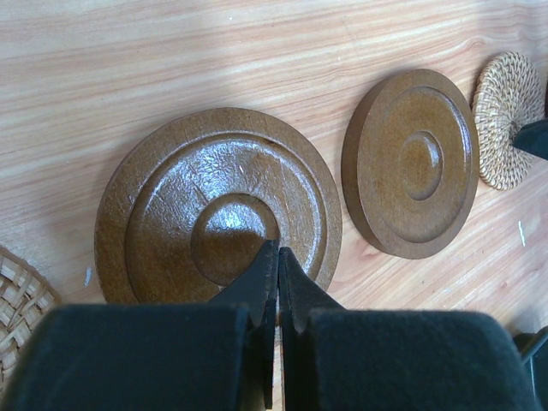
Q: Tell me if the spot at column 494, row 151 is nearer to the camera than 50 centimeters.
A: yep
Q: the depth at the spot at column 397, row 58, in cm? A rough figure will do. Just the number.
A: 19
Q: the depth at the spot at column 138, row 173, in cm? A rough figure will do. Just the number.
A: 12
Q: In this image, is the spot at column 306, row 223 over 30 centimeters away from the camera?
A: nope
Q: Check if the spot at column 443, row 144 is closer to camera than the spot at column 118, row 186.
A: nope
